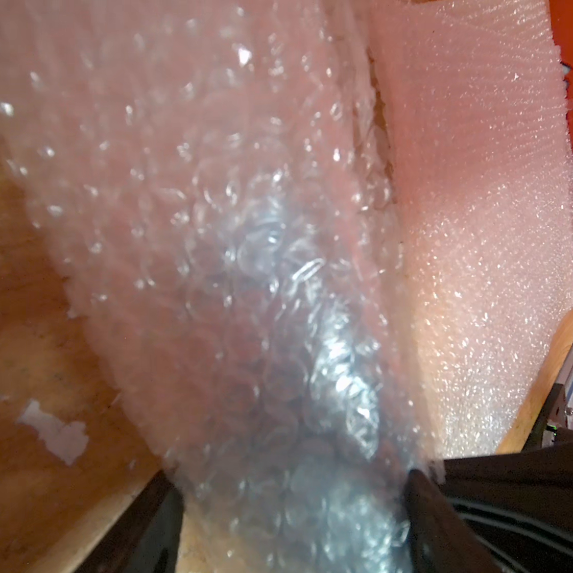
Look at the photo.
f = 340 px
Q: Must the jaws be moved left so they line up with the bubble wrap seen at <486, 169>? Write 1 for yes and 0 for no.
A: 0
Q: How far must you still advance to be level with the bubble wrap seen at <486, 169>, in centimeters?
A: 20.4 centimeters
